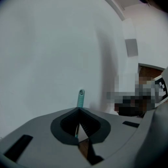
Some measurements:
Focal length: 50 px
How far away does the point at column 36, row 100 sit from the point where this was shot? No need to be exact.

12cm

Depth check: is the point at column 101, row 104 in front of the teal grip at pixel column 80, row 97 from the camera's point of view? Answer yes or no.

no

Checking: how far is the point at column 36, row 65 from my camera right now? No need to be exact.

10cm

